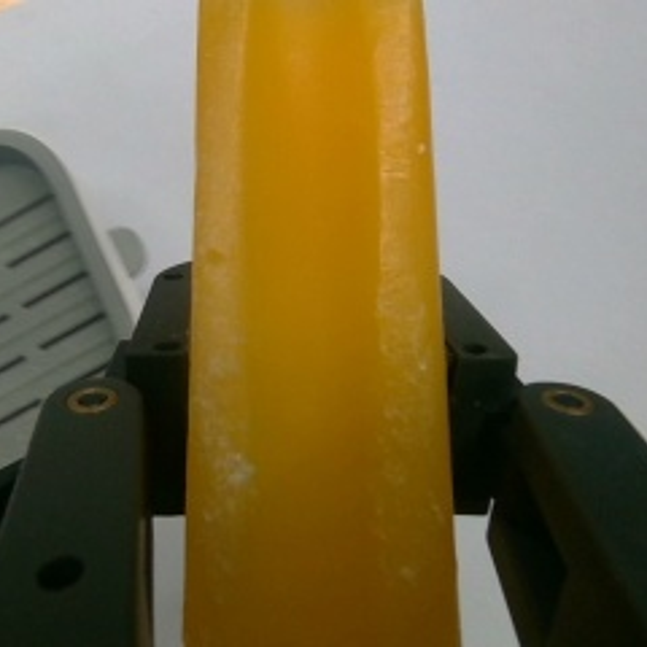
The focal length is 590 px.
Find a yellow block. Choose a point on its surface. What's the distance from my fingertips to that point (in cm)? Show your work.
Where the fingertips would meet: at (284, 298), depth ≈ 10.8 cm
Yellow block: at (319, 500), depth ≈ 7.0 cm
Ahead = object depth - fingertip depth = 7.0 - 10.8 = -3.8 cm
Right of the fingertips ≈ 0.3 cm
Down from the fingertips ≈ 2.6 cm
Straight-line distance = √(ahead² + right² + down²) = √((-3.8)² + 0.3² + 2.6²) = 4.6 cm
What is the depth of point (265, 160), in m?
0.077
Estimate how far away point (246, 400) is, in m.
0.073
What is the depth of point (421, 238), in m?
0.077
